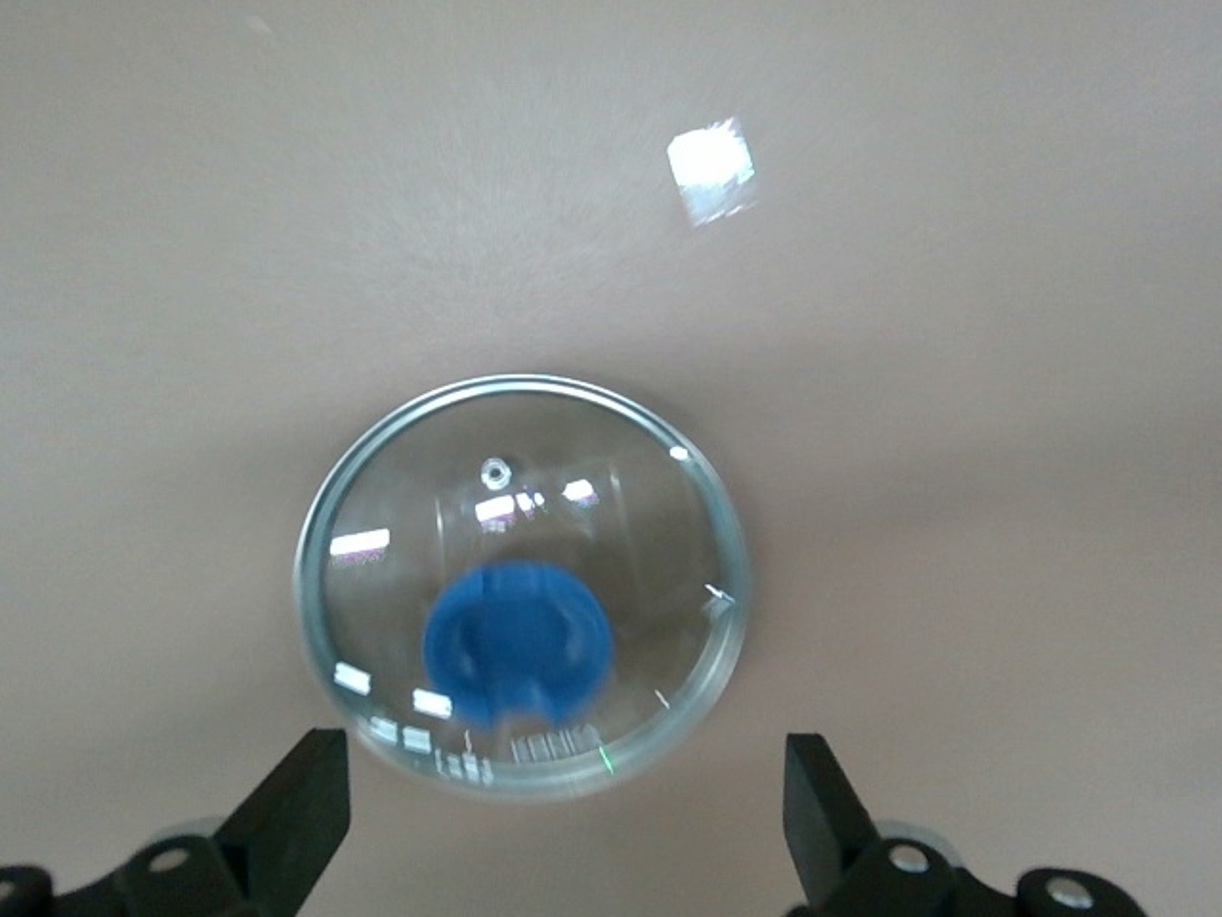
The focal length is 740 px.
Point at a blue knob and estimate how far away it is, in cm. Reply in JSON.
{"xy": [516, 640], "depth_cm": 23.5}
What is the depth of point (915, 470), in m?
0.292
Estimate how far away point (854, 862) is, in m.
0.109
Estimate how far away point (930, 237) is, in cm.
27.5
